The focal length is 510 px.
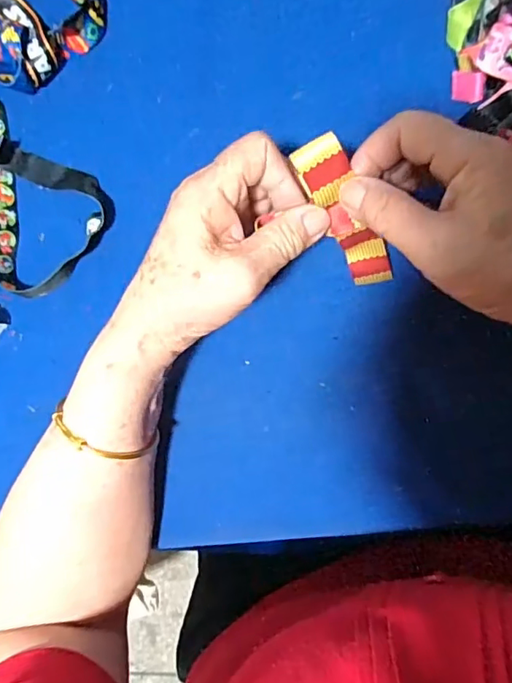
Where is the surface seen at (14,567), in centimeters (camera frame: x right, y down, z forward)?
(-14.5, 13.6, 30.8)

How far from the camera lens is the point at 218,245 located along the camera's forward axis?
0.270 m

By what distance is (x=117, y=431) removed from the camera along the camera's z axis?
29.8cm

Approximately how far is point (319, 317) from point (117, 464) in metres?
0.161

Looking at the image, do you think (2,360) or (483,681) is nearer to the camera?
(483,681)

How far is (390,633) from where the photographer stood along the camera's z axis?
10.28 inches

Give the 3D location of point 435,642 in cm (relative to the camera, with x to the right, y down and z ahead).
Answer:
(8.9, 14.9, 25.4)

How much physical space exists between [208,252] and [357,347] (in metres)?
0.134

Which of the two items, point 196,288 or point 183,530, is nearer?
point 196,288

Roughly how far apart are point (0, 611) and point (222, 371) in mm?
196

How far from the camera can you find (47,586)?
306 millimetres

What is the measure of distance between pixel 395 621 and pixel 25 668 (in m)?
0.203

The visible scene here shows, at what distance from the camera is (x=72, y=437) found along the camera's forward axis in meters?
0.299

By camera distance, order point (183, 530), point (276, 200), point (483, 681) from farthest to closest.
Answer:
1. point (183, 530)
2. point (276, 200)
3. point (483, 681)

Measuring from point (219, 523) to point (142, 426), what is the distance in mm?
98

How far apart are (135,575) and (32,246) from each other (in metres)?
0.244

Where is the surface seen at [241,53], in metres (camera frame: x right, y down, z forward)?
(-0.011, -0.203, 0.362)

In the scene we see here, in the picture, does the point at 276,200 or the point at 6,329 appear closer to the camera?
the point at 276,200

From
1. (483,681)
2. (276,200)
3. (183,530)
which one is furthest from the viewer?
(183,530)

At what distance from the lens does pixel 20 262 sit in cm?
37.9

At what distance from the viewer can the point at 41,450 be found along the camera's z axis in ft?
1.012

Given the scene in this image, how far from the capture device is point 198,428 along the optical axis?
14.04 inches

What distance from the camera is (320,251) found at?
35.1 centimetres
